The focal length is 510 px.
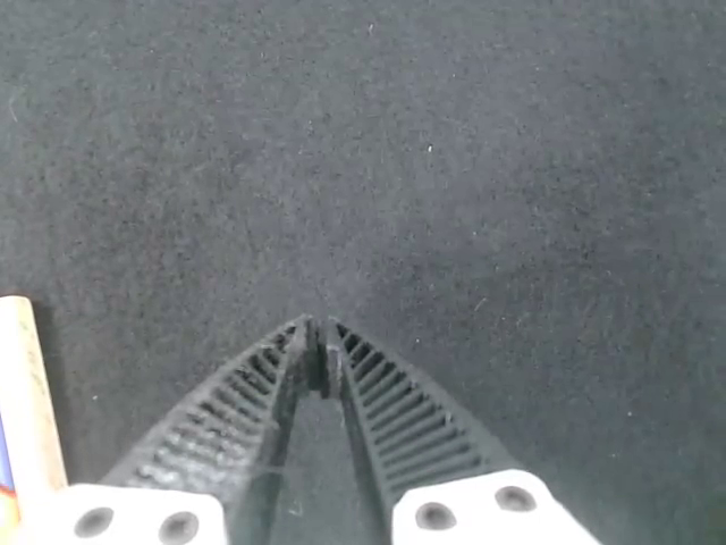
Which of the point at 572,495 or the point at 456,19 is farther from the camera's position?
the point at 456,19

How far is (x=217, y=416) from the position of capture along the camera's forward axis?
0.305 feet

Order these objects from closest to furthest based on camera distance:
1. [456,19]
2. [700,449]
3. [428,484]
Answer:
[428,484], [700,449], [456,19]

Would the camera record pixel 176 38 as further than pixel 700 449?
Yes

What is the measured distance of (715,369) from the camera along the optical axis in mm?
151

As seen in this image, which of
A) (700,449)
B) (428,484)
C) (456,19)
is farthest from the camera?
(456,19)

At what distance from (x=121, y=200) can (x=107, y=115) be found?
0.031 m

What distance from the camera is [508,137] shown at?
16.5cm

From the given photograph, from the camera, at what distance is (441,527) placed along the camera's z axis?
7.6cm

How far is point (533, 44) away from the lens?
16.9 centimetres

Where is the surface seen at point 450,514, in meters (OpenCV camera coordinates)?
(0.014, 0.036, 0.075)

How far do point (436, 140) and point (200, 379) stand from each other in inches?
4.21

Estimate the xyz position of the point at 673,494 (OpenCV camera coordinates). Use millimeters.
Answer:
(90, 65, 146)

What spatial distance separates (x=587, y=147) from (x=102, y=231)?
15.9 centimetres

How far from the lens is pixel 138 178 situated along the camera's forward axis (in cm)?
17.3

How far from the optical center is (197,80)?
177mm

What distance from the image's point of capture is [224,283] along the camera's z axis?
0.543ft

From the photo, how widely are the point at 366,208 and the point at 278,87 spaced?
5.2 cm

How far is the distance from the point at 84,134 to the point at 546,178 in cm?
15.4

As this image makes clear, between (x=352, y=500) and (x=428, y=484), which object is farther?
(x=352, y=500)

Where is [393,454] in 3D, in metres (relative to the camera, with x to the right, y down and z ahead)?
(0.006, 0.032, 0.087)

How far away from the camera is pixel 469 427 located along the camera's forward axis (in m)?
0.091

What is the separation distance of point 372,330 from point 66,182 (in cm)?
11.5
